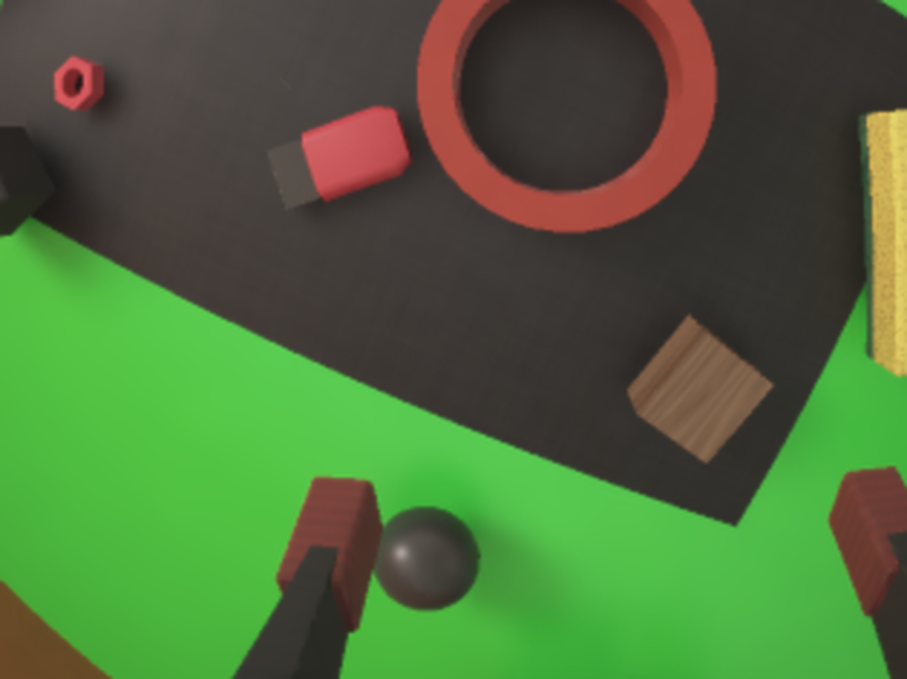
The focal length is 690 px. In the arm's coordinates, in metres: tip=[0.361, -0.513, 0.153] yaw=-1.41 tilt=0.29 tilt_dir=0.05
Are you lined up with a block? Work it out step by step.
Block: pixel (698, 389)
Spot straight below the gripper: (561, 297)
Offset right in the image ≈ 0.047 m
Offset up in the image ≈ -0.029 m
Image right, in the arm's axes = (cos(yaw), sin(yaw)) = (cos(-1.41), sin(-1.41)) = (0.160, -0.987)
Image up, in the arm's axes = (-sin(yaw), cos(yaw)) = (0.987, 0.160)
Move = offset right × image right + offset up × image up = 0.047 × (0.160, -0.987) + (-0.029) × (0.987, 0.160) = (-0.021, -0.051) m
New position = tip + move = (0.361, -0.513) + (-0.021, -0.051) = (0.340, -0.564) m
Length of the move = √((-0.021)² + (-0.051)²) = 0.055 m
Lined up (within 0.02 m)? 0.055 ≥ 0.02, so no
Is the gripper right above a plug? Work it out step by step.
Plug: pixel (341, 156)
Spot straight below the gripper: (561, 297)
Offset right in the image ≈ -0.078 m
Offset up in the image ≈ 0.053 m
Image right, in the arm's axes = (cos(yaw), sin(yaw)) = (cos(-1.41), sin(-1.41)) = (0.160, -0.987)
Image up, in the arm's axes = (-sin(yaw), cos(yaw)) = (0.987, 0.160)
Move = offset right × image right + offset up × image up = -0.078 × (0.160, -0.987) + 0.053 × (0.987, 0.160) = (0.040, 0.085) m
New position = tip + move = (0.361, -0.513) + (0.040, 0.085) = (0.401, -0.428) m
Length of the move = √(0.040² + 0.085²) = 0.094 m
Lined up (within 0.02 m)? 0.094 ≥ 0.02, so no
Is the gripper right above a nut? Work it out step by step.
Nut: pixel (70, 79)
Spot straight below the gripper: (561, 297)
Offset right in the image ≈ -0.202 m
Offset up in the image ≈ 0.093 m
Image right, in the arm's axes = (cos(yaw), sin(yaw)) = (cos(-1.41), sin(-1.41)) = (0.160, -0.987)
Image up, in the arm's axes = (-sin(yaw), cos(yaw)) = (0.987, 0.160)
Move = offset right × image right + offset up × image up = -0.202 × (0.160, -0.987) + 0.093 × (0.987, 0.160) = (0.059, 0.214) m
New position = tip + move = (0.361, -0.513) + (0.059, 0.214) = (0.420, -0.299) m
Length of the move = √(0.059² + 0.214²) = 0.222 m
Lined up (within 0.02 m)? 0.222 ≥ 0.02, so no
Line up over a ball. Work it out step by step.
Ball: pixel (427, 559)
Spot straight below the gripper: (561, 297)
Offset right in the image ≈ -0.050 m
Offset up in the image ≈ -0.089 m
Image right, in the arm's axes = (cos(yaw), sin(yaw)) = (cos(-1.41), sin(-1.41)) = (0.160, -0.987)
Image up, in the arm's axes = (-sin(yaw), cos(yaw)) = (0.987, 0.160)
Move = offset right × image right + offset up × image up = -0.050 × (0.160, -0.987) + (-0.089) × (0.987, 0.160) = (-0.096, 0.035) m
New position = tip + move = (0.361, -0.513) + (-0.096, 0.035) = (0.265, -0.478) m
Length of the move = √((-0.096)² + 0.035²) = 0.102 m
Lined up before the move (within 0.02 m)? 0.102 ≥ 0.02, so no
